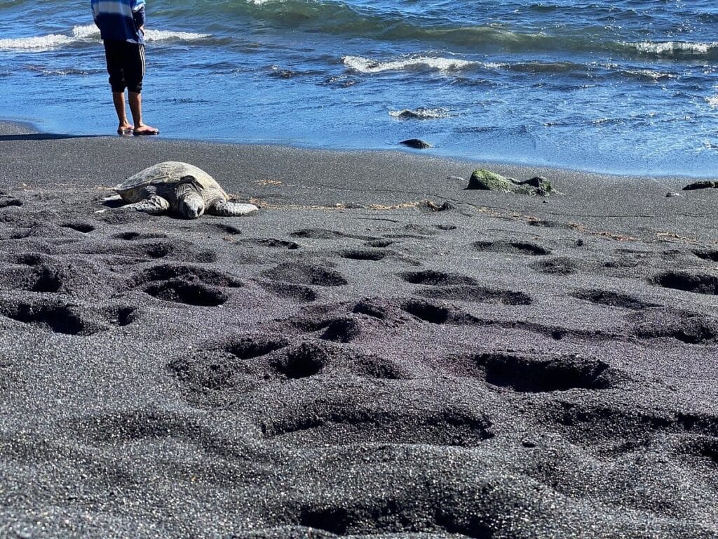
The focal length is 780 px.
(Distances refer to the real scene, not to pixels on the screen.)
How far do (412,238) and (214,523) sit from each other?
10.5 feet

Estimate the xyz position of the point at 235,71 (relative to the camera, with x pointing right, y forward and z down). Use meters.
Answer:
(-2.00, 12.54, -3.20)

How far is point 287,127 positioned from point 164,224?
13.7ft

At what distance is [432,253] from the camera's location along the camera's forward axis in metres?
4.37

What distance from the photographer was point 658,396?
2.41 metres

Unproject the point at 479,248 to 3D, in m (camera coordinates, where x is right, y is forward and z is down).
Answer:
(0.72, 4.62, -0.13)

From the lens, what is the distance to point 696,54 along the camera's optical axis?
12500 millimetres

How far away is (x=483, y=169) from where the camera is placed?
6.69 metres

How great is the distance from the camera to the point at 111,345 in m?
2.71

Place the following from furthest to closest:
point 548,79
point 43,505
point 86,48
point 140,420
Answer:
point 86,48, point 548,79, point 140,420, point 43,505

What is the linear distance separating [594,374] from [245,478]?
1.28 meters

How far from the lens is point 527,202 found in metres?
6.06

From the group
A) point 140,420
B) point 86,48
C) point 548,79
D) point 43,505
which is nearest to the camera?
point 43,505

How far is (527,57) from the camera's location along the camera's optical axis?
42.8 feet

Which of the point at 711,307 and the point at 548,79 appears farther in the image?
the point at 548,79

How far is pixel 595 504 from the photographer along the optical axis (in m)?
1.85

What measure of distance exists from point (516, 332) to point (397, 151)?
4961mm

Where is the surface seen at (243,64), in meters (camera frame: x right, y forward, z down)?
(-1.96, 13.20, -3.49)

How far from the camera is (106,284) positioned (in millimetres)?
3422

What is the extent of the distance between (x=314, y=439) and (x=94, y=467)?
23.1 inches

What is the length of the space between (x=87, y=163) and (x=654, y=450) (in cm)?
619

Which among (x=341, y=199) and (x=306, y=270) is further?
(x=341, y=199)
